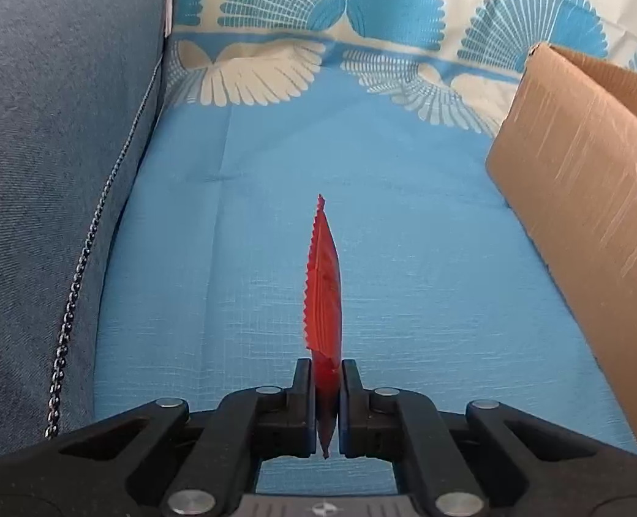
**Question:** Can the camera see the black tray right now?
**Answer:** No

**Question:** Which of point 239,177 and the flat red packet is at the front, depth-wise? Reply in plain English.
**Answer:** Measured from the camera, the closer of point 239,177 and the flat red packet is the flat red packet.

